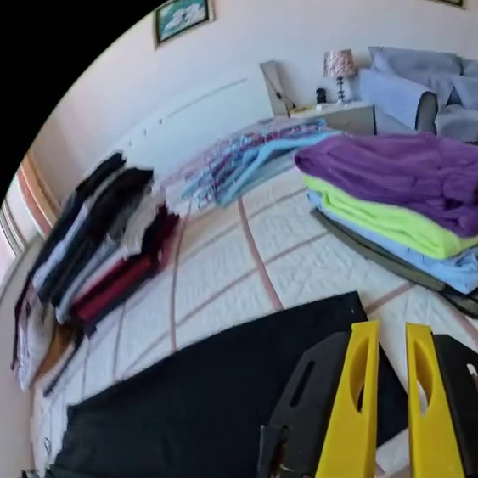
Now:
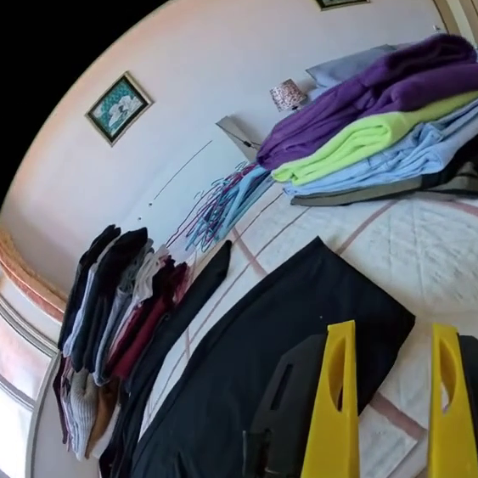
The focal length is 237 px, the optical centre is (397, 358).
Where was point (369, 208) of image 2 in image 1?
[390, 280]
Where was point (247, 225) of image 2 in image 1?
[257, 208]
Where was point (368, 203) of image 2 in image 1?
[390, 273]
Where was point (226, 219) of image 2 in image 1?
[234, 184]
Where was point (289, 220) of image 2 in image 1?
[306, 236]
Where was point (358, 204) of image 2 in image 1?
[380, 267]
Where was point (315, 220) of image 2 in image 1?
[335, 258]
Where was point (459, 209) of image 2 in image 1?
[461, 325]
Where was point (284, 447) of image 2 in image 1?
on the gripper
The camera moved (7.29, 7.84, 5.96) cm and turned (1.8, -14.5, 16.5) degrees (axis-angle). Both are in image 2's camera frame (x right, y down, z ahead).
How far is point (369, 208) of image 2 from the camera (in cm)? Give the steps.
Match in image 1: (390, 280)
Lens distortion: too large to triangulate
Depth ≈ 24.9 cm
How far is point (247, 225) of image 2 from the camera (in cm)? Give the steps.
Match in image 1: (257, 208)
Lens distortion: too large to triangulate
Depth ≈ 43.9 cm
